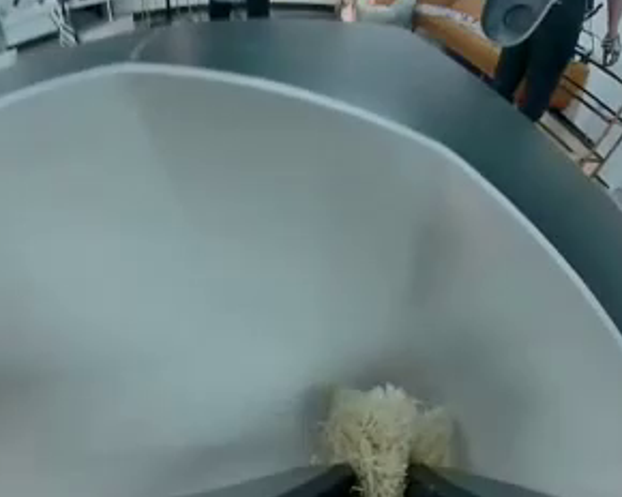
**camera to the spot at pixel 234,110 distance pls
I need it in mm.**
Roughly 115 millimetres.

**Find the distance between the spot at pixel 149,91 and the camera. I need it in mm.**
Roughly 110 millimetres.

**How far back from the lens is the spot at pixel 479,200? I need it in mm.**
Roughly 100 millimetres.

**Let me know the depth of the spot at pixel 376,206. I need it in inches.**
Roughly 4.6 inches.

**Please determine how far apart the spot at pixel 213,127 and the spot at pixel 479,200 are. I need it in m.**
Roughly 0.097 metres.

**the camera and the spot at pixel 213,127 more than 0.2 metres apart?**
Nope.

